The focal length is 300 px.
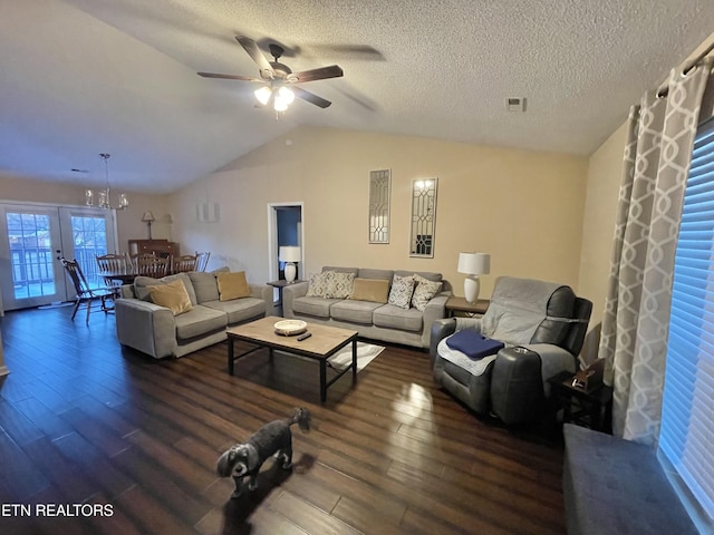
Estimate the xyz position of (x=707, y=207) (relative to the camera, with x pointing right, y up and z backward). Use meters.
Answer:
(1.54, 0.26, -1.31)

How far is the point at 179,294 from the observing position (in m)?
3.60

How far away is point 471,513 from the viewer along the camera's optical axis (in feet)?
4.96

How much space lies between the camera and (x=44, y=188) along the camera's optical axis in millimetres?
5348

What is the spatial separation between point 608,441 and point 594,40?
2040mm

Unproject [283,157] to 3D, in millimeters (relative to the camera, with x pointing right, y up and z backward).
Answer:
(-1309, 1968, -5324)

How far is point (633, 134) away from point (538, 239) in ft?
6.46

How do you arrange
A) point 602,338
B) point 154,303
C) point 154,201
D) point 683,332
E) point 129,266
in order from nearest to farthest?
1. point 683,332
2. point 602,338
3. point 154,303
4. point 129,266
5. point 154,201

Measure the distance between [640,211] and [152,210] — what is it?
27.2ft

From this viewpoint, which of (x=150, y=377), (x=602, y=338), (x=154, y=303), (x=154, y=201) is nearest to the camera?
(x=602, y=338)

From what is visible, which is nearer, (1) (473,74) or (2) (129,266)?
(1) (473,74)

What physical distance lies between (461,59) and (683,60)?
1.11 m

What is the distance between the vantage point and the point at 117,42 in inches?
113

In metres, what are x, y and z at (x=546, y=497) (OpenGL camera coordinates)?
(1.02, -1.24, -1.61)

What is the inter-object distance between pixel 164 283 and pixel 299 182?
105 inches

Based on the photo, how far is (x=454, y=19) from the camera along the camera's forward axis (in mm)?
1610

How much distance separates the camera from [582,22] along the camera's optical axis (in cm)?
143

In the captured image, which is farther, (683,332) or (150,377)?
(150,377)

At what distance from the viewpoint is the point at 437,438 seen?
207 cm

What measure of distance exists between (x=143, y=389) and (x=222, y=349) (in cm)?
99

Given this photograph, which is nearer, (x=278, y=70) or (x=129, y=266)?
(x=278, y=70)

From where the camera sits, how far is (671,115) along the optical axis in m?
1.38

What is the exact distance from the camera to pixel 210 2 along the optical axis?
2051 mm
